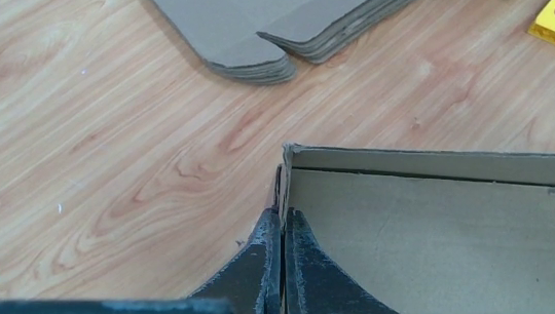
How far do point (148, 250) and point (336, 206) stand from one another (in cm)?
20.5

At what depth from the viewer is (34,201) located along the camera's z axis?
1.135 feet

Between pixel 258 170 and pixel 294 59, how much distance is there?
118mm

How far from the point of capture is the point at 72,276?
1.066ft

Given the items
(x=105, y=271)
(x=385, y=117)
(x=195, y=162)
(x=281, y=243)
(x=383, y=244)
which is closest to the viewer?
(x=281, y=243)

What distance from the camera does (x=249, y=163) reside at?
1.218 feet

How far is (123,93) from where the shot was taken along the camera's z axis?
390mm

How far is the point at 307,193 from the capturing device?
7.05 inches

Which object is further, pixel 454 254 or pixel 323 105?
pixel 323 105

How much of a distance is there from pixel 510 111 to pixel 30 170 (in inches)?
16.62

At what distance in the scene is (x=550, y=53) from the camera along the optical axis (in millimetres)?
443

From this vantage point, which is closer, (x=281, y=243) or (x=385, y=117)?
(x=281, y=243)

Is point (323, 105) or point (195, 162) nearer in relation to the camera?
point (195, 162)

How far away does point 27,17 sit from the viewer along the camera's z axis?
416 mm

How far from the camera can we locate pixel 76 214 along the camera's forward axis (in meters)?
0.344

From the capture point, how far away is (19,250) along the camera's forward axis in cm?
33.0

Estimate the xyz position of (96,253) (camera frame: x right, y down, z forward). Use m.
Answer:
(-0.135, 0.073, 0.333)

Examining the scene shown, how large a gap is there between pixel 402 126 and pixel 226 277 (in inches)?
13.13

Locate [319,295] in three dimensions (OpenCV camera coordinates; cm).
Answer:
(0.8, 2.5, 8.0)

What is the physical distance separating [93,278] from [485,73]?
0.392 m

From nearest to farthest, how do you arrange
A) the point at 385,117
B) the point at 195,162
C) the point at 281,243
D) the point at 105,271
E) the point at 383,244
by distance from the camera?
the point at 281,243 < the point at 383,244 < the point at 105,271 < the point at 195,162 < the point at 385,117

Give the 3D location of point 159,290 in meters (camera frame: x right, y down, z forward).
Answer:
(-0.086, 0.098, 0.325)
